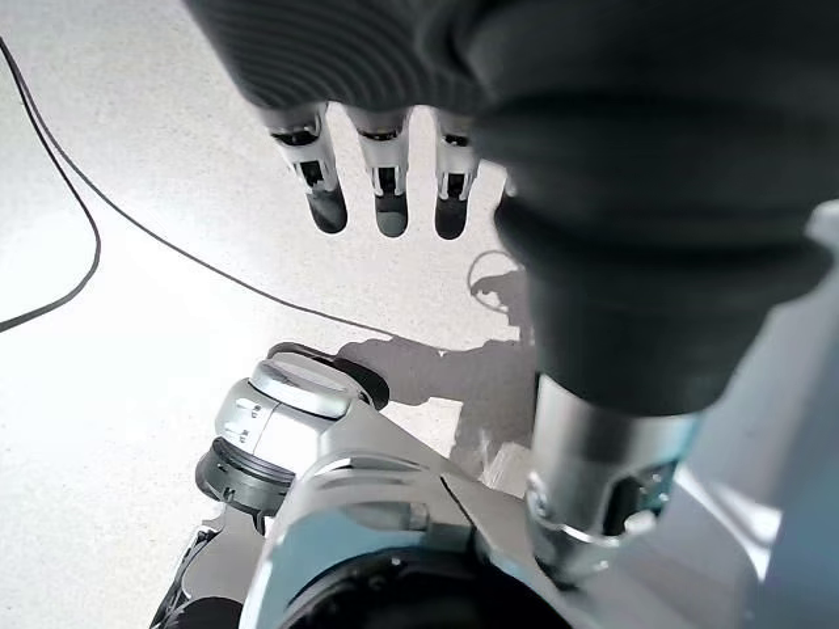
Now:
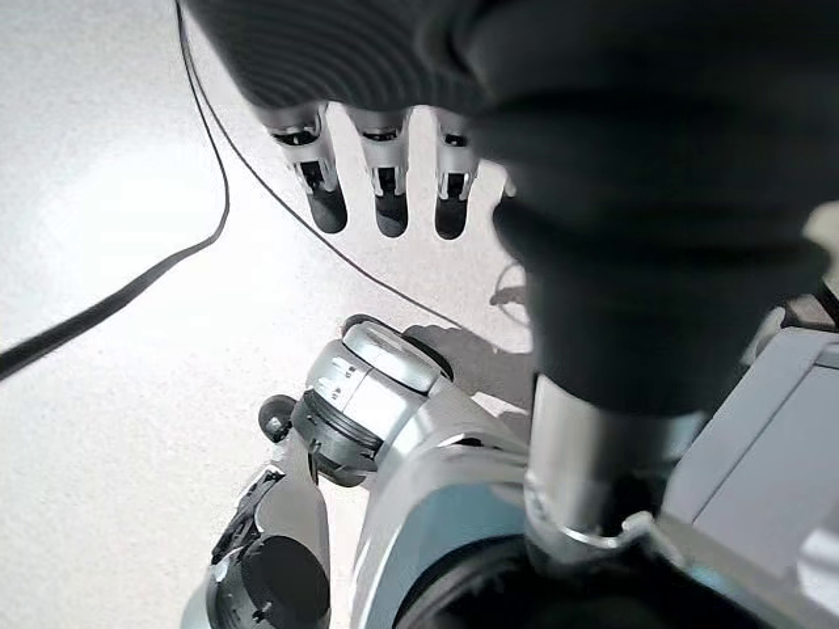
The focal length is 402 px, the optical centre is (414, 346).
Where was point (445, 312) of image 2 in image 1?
[369, 325]
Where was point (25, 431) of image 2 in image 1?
out of view
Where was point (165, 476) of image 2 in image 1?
[110, 563]
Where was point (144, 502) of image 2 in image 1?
[94, 596]
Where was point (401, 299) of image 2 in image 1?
[326, 319]
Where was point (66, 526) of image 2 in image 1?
out of view
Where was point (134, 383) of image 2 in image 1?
[53, 473]
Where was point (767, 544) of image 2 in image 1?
[705, 477]
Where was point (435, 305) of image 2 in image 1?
[358, 321]
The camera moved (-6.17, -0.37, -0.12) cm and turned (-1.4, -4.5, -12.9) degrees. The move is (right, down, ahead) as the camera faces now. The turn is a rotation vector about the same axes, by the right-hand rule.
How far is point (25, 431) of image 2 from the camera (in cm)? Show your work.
Same point in image 1: out of view, so can't triangulate
Depth: about 59.6 cm
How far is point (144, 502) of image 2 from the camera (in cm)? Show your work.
Same point in image 1: (94, 596)
Lens distortion: small
With the camera's turn undone = (94, 596) rotated by (1.4, 4.5, 12.9) degrees = (104, 500)
Parallax in x = 104 - 144 = -40 px
Pixels from centre = 104 - 414 = -310 px
Depth = (focal length * move right - pixels from centre * move ahead) / parallax = (402 * (-6.17) - (-310) * (-0.12)) / (-40) = (-2480.34 - 37.2) / (-40) = -2517.54 / (-40) = 62.9 cm
